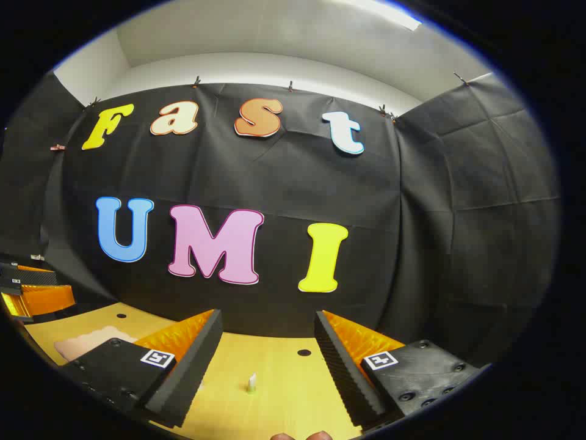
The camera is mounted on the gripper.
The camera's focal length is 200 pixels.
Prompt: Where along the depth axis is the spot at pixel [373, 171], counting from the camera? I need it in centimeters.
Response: I'd estimate 82.6 centimeters.

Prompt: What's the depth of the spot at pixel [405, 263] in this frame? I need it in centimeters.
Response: 74.4 centimeters, roughly.

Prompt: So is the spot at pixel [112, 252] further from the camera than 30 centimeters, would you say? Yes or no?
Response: yes

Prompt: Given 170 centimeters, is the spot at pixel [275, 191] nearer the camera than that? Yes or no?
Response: yes

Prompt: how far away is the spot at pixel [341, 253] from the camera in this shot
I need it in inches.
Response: The depth is 29.3 inches.

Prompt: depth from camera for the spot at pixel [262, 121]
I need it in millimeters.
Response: It's 770 millimeters away.

